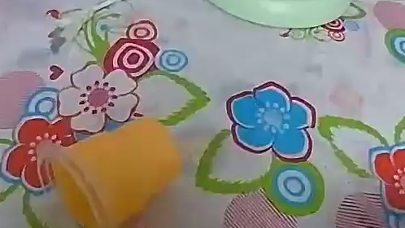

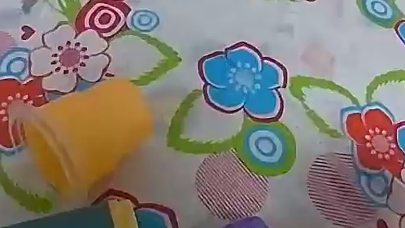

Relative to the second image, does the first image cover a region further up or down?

up

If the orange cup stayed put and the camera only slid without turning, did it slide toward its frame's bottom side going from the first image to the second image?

yes

